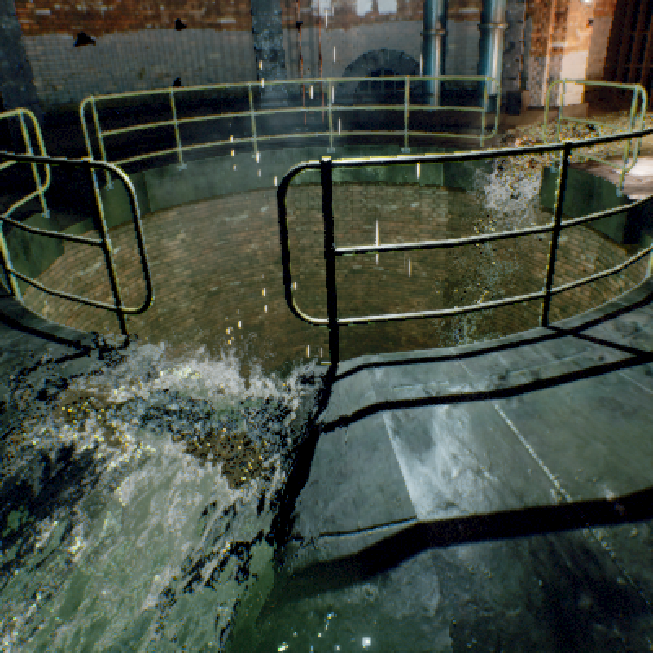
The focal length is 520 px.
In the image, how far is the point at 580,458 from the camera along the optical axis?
8.10 ft

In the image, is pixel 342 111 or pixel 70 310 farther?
pixel 342 111

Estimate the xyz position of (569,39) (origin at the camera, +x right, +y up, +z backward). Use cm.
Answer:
(505, 598, -1009)

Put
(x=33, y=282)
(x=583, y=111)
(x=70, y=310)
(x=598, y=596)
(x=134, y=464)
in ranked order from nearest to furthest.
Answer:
(x=598, y=596) → (x=134, y=464) → (x=33, y=282) → (x=70, y=310) → (x=583, y=111)

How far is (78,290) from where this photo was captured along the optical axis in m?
8.04

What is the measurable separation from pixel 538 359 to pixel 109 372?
8.72ft

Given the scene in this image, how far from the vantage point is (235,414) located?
12192 mm

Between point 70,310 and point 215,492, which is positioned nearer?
point 215,492

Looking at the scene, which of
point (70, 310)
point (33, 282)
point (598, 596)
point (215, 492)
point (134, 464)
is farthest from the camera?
point (70, 310)

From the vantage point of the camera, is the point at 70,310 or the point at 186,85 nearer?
the point at 70,310

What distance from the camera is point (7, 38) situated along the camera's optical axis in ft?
29.3

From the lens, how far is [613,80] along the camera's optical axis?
12.6 meters

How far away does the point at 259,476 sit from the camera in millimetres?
3046

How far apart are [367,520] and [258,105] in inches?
465

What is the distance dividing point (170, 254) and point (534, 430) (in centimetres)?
818

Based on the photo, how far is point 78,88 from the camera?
10.3 metres

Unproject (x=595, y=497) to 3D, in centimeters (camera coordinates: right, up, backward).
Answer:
(113, -70, -228)

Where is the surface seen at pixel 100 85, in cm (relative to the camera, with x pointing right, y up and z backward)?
(-478, 512, -1056)

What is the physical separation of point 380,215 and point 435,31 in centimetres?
435

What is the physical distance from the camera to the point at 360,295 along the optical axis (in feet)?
37.9

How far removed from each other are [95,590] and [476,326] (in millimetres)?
9270

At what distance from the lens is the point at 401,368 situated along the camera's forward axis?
3.15 metres

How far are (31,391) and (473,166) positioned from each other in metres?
7.84
